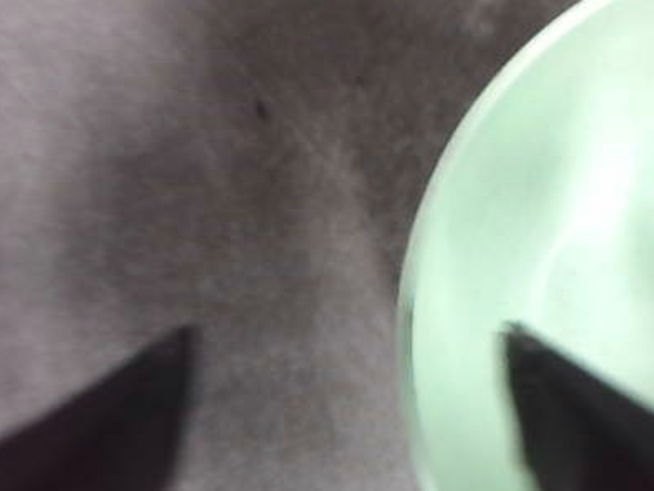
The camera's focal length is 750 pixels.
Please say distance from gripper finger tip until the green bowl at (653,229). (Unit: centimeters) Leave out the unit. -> 11
